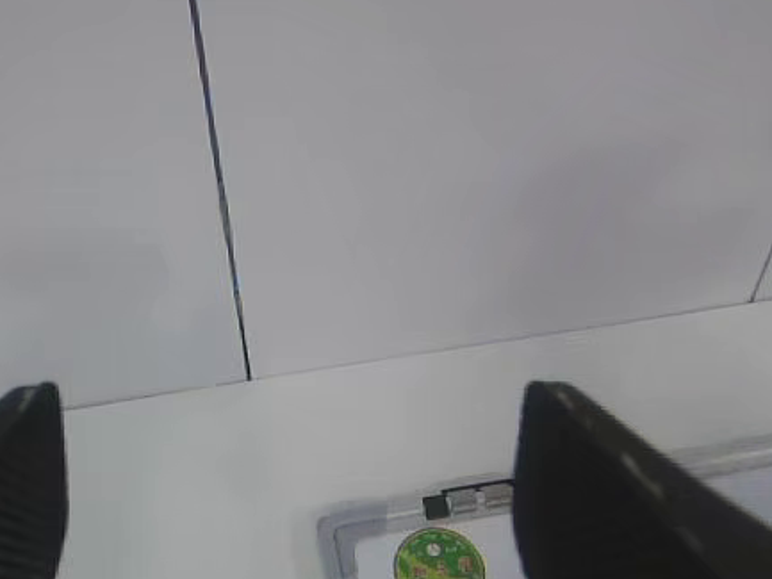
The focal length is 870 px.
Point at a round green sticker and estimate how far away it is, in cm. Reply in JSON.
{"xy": [437, 570], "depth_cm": 53.3}
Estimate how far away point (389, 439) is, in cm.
61.2
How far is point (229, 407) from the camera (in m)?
0.64
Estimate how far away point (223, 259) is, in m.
0.58
